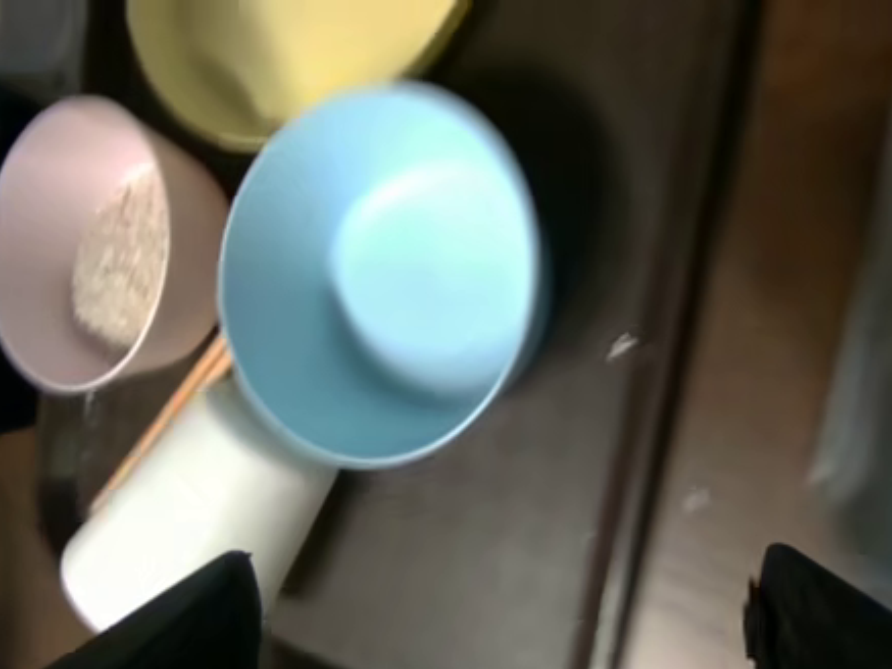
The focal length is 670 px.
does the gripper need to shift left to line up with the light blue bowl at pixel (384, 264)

yes

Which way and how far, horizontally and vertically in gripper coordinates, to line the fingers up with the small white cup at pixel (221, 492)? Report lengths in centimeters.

left 9.3 centimeters, down 6.2 centimeters

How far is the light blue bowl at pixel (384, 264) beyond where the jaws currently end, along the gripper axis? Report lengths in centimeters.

about 17.9 centimeters

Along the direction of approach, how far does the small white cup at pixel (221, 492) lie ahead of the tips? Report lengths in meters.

about 0.114 meters

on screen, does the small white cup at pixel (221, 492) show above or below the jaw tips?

above

